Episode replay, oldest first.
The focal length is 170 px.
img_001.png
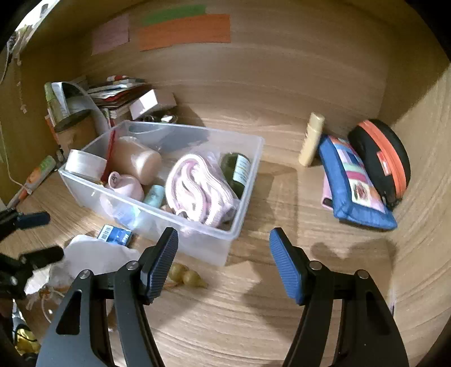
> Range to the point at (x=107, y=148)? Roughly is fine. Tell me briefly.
About 25 cm.
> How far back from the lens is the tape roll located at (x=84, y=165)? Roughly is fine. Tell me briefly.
16 cm or so.
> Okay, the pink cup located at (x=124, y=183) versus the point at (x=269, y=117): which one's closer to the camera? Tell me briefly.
the pink cup located at (x=124, y=183)
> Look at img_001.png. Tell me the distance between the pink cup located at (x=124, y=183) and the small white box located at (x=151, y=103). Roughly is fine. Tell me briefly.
~17 cm
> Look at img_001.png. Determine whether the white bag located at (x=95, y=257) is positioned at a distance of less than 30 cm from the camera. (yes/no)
Yes
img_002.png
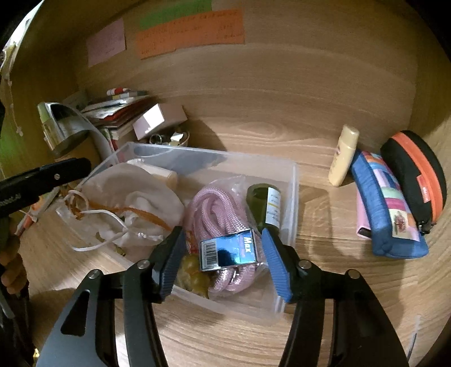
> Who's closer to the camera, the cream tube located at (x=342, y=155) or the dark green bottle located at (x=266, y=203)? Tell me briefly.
The dark green bottle is nearer.
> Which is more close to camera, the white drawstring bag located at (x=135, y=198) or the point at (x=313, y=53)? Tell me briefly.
The white drawstring bag located at (x=135, y=198) is closest.
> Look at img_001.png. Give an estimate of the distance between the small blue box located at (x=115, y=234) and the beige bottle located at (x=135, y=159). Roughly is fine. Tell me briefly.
About 10 cm.
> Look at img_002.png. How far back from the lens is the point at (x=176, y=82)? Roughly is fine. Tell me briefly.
Estimated at 27 cm.
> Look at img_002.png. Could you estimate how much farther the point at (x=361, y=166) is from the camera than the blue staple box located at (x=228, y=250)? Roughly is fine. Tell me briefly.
About 7 cm further away.
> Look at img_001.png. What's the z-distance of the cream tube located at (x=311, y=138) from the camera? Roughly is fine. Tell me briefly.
26 cm or so.
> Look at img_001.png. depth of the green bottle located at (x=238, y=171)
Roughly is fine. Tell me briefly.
Its depth is about 21 cm.
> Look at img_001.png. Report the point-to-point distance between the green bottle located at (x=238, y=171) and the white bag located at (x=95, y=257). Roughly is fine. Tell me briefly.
~19 cm
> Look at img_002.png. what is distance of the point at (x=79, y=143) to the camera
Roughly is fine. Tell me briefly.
21 cm.
